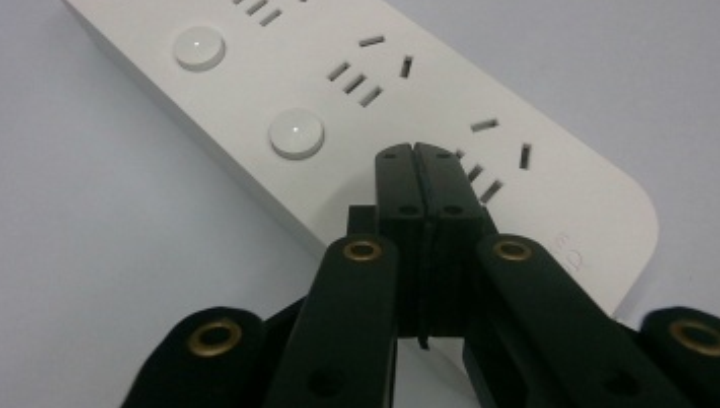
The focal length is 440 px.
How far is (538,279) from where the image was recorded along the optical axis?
2.66 inches

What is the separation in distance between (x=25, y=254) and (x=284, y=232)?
0.273ft

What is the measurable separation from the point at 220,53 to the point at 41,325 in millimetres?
98

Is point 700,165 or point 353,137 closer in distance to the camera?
point 353,137

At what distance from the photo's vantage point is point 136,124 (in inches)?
6.31

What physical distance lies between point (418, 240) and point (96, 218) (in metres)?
0.119

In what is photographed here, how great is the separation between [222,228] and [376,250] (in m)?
0.085

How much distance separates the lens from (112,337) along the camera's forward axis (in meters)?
0.135

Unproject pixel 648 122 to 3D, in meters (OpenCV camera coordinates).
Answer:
(0.103, -0.029, 0.151)

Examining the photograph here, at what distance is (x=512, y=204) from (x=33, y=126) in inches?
6.52

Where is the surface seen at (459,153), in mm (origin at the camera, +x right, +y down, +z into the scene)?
(27, -14, 119)

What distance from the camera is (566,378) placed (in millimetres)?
50

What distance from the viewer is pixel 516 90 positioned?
0.158 metres

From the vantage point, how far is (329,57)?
13.1 cm

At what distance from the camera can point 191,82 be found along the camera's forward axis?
0.131 m

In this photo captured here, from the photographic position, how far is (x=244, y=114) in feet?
0.412

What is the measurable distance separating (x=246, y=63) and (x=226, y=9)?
0.023 meters

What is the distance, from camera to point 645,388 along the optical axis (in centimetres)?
4.8

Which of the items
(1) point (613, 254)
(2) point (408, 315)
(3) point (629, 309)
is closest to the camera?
(2) point (408, 315)

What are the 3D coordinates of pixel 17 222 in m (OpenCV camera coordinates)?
(-0.112, 0.006, 0.149)

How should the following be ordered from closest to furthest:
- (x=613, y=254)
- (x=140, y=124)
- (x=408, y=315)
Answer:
1. (x=408, y=315)
2. (x=613, y=254)
3. (x=140, y=124)

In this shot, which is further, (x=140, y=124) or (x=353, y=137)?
(x=140, y=124)

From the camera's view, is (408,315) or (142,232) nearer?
(408,315)
